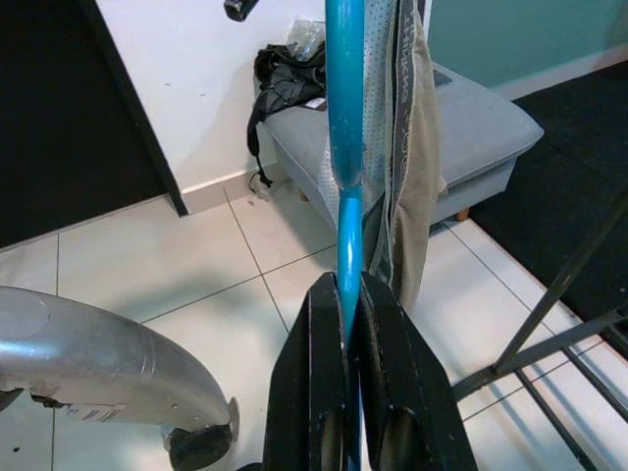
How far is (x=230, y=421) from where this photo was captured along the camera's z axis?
0.529 metres

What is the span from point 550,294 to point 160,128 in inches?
39.08

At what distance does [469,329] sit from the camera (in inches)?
36.08

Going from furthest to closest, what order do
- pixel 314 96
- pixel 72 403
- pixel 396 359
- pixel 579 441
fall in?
pixel 314 96, pixel 579 441, pixel 72 403, pixel 396 359

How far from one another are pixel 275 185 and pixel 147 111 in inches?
17.66

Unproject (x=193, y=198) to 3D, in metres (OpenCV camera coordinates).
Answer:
(-0.388, -0.081, 1.242)

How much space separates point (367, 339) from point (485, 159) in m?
0.877

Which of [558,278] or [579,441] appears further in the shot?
[579,441]

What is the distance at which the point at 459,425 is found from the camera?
65 millimetres

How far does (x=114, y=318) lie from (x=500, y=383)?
79.5cm

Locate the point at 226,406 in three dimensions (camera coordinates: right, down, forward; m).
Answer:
(-0.120, 0.244, 0.516)

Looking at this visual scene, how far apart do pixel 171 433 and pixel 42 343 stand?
25.4cm

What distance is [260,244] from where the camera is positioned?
1166 millimetres

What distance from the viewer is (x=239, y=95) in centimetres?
109.4

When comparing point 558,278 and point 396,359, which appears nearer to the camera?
point 396,359

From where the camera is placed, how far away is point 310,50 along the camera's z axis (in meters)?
1.003

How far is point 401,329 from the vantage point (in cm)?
7.8

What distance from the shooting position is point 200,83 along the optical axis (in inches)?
40.75

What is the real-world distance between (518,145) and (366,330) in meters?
0.942

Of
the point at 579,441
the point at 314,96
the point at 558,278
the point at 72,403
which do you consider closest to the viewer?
the point at 72,403

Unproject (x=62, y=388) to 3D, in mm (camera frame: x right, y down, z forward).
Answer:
(-221, 143, 335)

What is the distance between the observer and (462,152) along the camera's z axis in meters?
0.848
